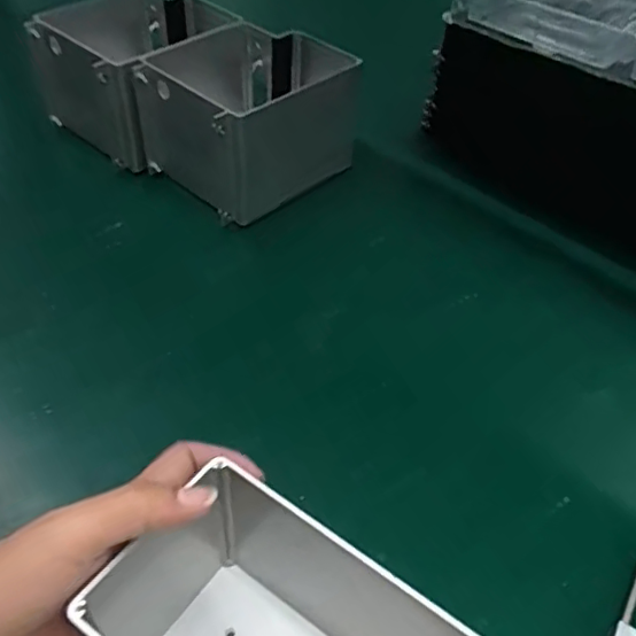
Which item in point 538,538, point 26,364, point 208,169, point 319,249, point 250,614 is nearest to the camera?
point 250,614

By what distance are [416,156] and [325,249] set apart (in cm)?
15.0

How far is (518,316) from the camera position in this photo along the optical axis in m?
0.503

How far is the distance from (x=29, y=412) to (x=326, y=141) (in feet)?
1.347

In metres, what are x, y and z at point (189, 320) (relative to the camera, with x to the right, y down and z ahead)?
(-0.134, 0.003, 0.686)

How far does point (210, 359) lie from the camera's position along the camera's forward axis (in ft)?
2.425

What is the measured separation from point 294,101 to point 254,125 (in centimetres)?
4.3

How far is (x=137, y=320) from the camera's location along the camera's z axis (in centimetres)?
65.3

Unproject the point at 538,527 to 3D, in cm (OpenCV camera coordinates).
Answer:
(13.4, 12.7, 39.4)

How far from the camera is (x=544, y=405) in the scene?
1.496ft

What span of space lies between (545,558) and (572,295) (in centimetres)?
21.9

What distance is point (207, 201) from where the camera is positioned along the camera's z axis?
1.941ft

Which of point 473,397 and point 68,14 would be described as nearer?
point 473,397

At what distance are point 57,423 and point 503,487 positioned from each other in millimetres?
497

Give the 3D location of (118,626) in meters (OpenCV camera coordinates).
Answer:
(-0.095, 0.147, 0.312)

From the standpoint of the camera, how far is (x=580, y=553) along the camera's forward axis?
0.383m

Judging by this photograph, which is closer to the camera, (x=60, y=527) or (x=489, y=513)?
(x=60, y=527)

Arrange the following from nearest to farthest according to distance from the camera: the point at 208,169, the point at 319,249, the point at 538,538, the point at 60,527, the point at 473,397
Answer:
the point at 60,527
the point at 538,538
the point at 473,397
the point at 208,169
the point at 319,249

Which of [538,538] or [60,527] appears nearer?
[60,527]

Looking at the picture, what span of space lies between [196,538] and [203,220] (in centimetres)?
32.5

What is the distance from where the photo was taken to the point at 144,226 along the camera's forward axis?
58.8 centimetres

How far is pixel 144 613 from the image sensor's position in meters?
0.326

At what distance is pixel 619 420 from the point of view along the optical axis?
45.4cm
